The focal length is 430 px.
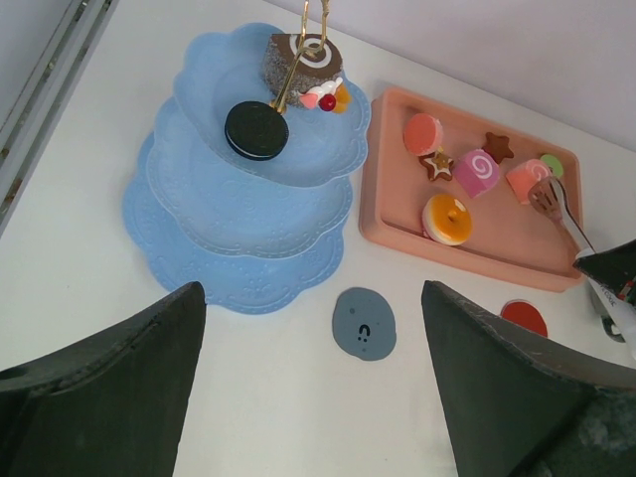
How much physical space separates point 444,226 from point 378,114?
187 mm

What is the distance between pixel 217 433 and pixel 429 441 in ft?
0.805

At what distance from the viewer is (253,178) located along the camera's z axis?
0.412 meters

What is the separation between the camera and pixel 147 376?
0.098 metres

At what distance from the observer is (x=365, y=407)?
0.487 m

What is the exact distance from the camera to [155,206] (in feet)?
1.570

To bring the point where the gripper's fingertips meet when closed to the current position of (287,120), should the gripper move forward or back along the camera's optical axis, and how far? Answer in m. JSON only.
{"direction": "forward", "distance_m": 0.183}

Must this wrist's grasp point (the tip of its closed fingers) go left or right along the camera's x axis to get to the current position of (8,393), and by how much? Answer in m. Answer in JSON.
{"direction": "left", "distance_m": 0.039}

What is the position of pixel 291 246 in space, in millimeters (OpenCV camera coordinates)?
(-24, 8, 396)

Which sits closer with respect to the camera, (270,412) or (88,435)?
(88,435)

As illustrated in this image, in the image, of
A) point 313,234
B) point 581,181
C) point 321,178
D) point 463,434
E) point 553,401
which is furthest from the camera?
point 581,181

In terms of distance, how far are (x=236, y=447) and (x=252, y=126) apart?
12.72 inches

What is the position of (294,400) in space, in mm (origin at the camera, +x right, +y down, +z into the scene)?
(-26, 178, 466)

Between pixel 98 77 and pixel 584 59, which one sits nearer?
pixel 98 77

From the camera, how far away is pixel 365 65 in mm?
652

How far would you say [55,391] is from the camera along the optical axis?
0.063 meters

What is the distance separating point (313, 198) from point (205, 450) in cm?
27.5

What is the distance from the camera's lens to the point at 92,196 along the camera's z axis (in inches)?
18.51

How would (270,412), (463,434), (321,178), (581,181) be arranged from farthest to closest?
(581,181)
(270,412)
(321,178)
(463,434)

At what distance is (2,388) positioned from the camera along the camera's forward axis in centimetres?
6.0

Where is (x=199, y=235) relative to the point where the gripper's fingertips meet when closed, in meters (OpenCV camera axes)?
(-0.103, -0.021, 0.227)

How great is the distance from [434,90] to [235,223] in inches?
17.50

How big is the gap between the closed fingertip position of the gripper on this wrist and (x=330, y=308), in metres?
0.369

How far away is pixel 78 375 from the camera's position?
0.072 m

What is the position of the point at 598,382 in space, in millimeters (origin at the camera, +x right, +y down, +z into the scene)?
(41, 21, 62)

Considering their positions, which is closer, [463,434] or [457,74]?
[463,434]

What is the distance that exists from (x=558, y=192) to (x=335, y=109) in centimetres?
42.9
